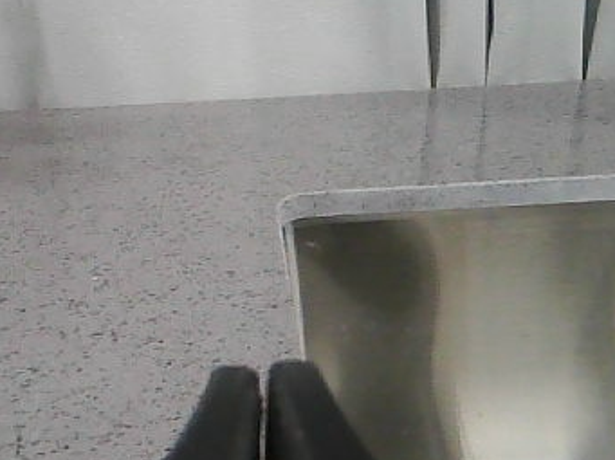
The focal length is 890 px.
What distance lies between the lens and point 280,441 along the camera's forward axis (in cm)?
9.6

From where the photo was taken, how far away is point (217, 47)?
2.014 feet

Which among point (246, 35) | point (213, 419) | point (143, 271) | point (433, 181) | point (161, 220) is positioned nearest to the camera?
point (213, 419)

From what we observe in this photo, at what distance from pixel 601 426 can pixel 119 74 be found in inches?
15.15

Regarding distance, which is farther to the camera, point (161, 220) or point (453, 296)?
point (453, 296)

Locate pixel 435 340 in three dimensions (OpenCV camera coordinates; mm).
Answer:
(72, 62, 513)

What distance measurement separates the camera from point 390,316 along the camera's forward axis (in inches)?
19.78

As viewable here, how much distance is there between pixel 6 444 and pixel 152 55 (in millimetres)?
373

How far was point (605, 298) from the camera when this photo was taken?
0.513 m

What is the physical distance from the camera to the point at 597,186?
488mm

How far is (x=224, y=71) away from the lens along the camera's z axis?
622mm

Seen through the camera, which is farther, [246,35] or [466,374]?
[246,35]

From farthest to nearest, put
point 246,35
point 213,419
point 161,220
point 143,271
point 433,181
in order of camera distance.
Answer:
point 246,35
point 433,181
point 161,220
point 143,271
point 213,419

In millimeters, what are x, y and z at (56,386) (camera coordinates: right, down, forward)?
(-90, 56, 319)

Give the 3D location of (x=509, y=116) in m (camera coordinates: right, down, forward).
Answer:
(0.129, -0.073, 0.579)

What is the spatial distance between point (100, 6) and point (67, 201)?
18.1 centimetres

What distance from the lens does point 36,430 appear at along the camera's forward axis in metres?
0.298

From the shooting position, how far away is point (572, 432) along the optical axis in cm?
54.7

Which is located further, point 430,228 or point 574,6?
point 574,6

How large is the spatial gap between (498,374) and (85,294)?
0.848ft

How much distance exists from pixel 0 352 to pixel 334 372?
0.220m

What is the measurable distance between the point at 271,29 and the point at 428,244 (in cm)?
21.3

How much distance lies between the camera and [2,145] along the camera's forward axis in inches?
21.79
